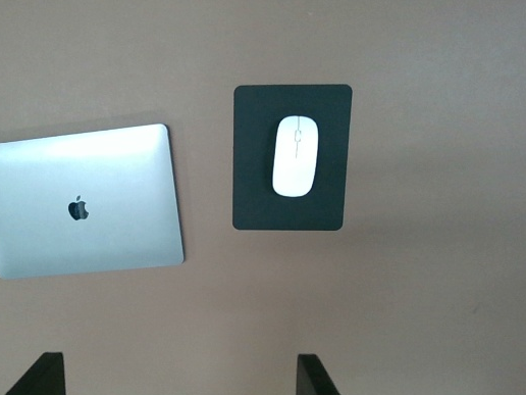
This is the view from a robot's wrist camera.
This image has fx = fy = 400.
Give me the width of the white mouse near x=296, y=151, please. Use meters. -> It's about 0.058 meters across.
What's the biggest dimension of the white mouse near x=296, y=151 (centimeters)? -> 11.1 centimeters end to end.
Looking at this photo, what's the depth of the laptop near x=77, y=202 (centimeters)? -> Maybe 59.9 centimeters.
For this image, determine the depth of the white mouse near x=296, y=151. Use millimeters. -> Looks like 548 millimeters.
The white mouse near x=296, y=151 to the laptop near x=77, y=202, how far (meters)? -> It comes to 0.330 meters.
